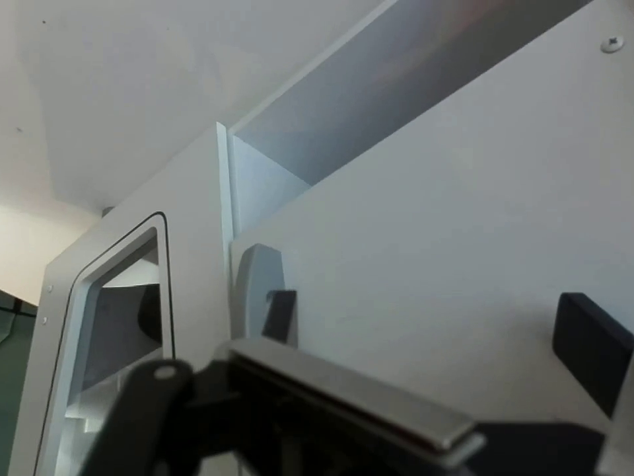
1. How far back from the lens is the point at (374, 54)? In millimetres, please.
331 millimetres.
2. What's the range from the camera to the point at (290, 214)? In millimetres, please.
285 millimetres.
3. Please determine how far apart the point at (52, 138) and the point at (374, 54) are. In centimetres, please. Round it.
30 centimetres.
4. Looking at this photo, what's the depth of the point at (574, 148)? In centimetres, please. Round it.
19 centimetres.
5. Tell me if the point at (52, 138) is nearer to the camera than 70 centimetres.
Yep.
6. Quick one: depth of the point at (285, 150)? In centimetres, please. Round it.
40 centimetres.
